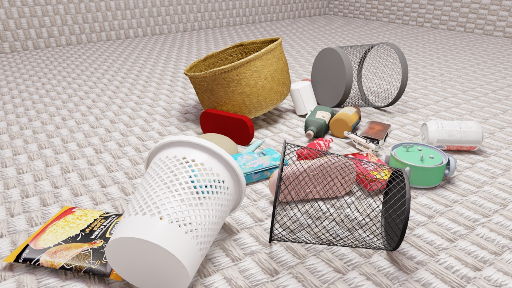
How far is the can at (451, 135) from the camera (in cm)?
97.4
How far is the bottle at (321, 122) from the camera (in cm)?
106.8
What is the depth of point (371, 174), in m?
0.840
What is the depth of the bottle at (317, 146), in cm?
95.8
